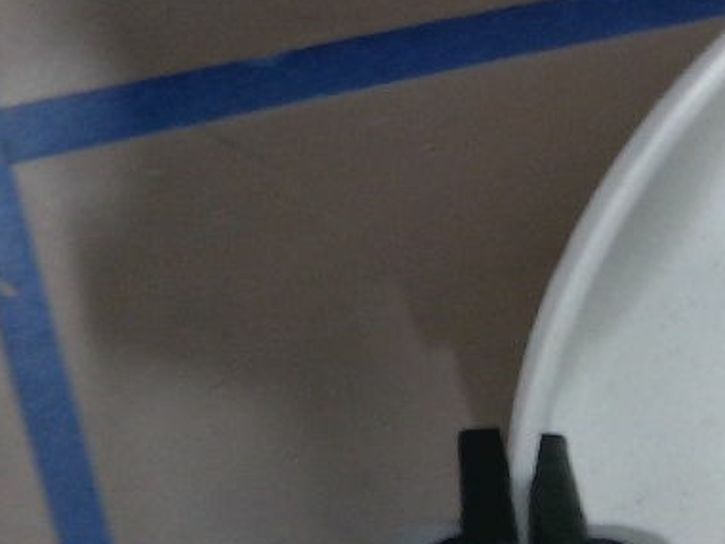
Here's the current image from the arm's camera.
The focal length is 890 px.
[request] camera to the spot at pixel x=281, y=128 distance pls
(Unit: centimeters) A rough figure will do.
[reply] 18 centimeters
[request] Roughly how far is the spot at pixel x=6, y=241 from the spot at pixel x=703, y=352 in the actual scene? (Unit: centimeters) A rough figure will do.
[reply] 14 centimeters
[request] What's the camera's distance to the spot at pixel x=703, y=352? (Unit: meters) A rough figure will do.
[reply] 0.18 meters
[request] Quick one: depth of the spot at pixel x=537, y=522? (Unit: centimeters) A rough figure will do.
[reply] 12 centimeters
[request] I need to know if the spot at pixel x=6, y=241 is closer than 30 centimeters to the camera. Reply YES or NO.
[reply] YES
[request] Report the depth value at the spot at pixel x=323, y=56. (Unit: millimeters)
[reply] 177 millimeters
